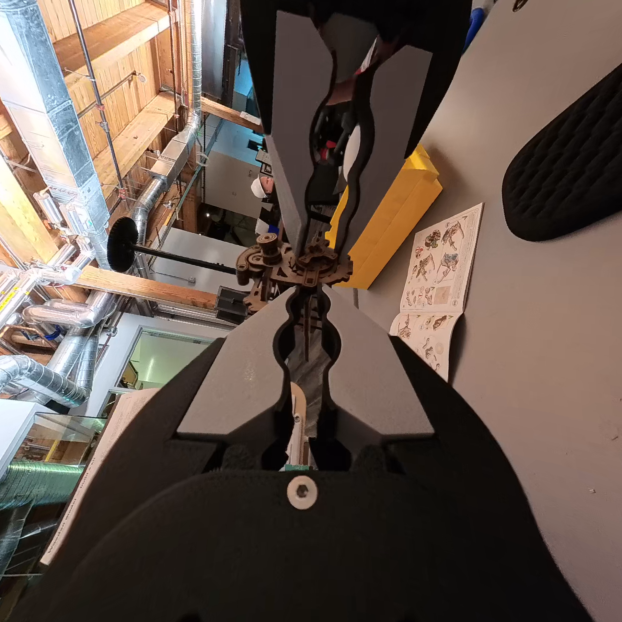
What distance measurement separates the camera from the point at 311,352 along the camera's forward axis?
3412 millimetres

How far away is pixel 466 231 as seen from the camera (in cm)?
37.2

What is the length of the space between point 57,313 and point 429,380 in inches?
147.22

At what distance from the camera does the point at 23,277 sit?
2.339 m

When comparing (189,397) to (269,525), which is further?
(189,397)

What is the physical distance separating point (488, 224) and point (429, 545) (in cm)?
39.5

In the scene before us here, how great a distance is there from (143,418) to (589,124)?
1.288 feet

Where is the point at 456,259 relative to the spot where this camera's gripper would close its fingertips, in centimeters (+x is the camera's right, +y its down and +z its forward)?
(21.0, -6.0, 22.3)

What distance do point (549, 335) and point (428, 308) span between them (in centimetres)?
17.0

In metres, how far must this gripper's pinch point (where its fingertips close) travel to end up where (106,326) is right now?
4.520

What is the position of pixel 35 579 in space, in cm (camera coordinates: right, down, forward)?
(-386.5, 376.5, 366.0)

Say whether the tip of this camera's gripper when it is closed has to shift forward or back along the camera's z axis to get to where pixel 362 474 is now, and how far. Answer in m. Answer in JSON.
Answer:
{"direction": "back", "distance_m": 0.100}

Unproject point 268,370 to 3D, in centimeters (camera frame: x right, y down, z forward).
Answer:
(-1.3, 1.9, 8.2)

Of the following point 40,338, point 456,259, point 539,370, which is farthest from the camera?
point 40,338

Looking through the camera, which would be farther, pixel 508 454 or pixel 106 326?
pixel 106 326

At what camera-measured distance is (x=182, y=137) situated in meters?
4.979

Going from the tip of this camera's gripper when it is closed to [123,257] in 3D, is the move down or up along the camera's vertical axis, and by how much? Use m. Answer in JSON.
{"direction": "up", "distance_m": 0.377}

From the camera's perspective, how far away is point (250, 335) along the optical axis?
97mm

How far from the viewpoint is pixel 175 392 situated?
7.5 centimetres

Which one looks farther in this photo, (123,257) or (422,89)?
(123,257)

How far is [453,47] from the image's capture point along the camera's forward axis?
0.114m

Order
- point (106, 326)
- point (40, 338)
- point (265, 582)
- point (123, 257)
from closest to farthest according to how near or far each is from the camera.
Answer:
point (265, 582) → point (123, 257) → point (40, 338) → point (106, 326)

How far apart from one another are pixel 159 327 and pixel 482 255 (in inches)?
178.03

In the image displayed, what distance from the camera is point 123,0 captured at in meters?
3.625

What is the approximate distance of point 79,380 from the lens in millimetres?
2939

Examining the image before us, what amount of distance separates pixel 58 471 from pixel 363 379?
516.4cm

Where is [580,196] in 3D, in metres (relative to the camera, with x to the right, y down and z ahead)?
(0.237, -0.100, 0.229)
